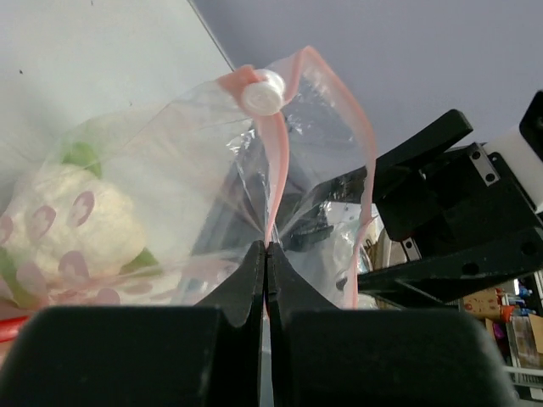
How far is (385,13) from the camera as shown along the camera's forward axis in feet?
1.81

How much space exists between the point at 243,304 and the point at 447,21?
0.64 metres

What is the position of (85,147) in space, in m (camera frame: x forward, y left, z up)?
(0.352, 0.202, 0.063)

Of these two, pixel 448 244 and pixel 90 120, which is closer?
pixel 448 244

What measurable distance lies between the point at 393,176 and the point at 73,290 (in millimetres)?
302

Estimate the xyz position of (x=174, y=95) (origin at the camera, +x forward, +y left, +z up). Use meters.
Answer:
(0.489, 0.146, 0.165)

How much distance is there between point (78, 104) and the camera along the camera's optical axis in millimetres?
363

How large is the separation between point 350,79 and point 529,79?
30.7 centimetres

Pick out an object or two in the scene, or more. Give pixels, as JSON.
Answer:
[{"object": "white slider", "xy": [263, 91]}]

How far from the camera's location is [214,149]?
45.6cm

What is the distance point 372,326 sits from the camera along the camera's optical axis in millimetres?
33

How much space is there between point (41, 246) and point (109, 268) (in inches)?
2.44

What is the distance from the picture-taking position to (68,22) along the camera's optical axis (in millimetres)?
365

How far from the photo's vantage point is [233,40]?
0.65m

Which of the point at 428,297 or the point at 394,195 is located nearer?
the point at 428,297

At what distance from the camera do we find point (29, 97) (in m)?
0.32

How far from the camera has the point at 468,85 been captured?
60.6 cm

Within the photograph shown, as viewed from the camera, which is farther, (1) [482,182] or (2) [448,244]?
(2) [448,244]
